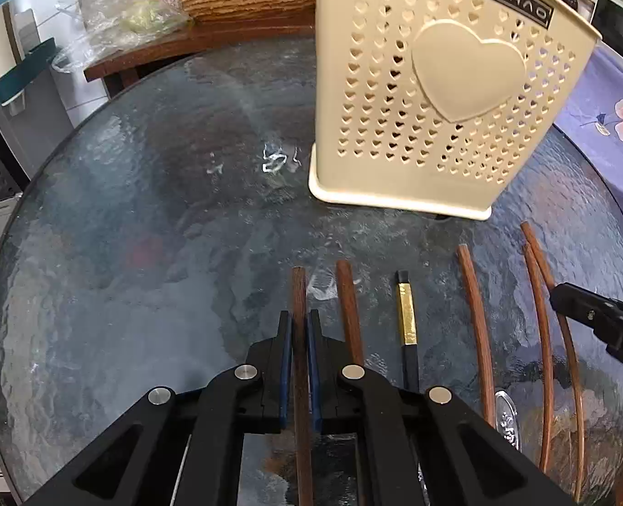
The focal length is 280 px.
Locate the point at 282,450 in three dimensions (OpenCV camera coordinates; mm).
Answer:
(-12, 88, 102)

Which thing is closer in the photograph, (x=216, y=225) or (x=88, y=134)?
(x=216, y=225)

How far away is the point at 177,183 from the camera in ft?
0.588

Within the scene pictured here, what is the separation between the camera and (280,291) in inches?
5.60

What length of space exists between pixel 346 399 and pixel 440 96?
125 mm

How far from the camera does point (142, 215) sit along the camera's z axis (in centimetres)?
16.3

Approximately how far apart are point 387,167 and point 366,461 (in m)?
0.139

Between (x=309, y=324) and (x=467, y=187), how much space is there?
12.7 centimetres

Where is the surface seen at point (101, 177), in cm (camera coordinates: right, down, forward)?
(-17.9, -6.3, 18.3)

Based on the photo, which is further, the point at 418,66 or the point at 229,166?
the point at 229,166

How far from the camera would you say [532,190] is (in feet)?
0.655

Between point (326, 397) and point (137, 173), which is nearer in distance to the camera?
point (326, 397)

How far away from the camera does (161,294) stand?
137mm

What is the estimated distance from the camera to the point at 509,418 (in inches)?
4.15

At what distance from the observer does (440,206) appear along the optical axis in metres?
0.168

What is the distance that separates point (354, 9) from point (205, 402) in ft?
0.449

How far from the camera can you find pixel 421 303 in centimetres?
14.1

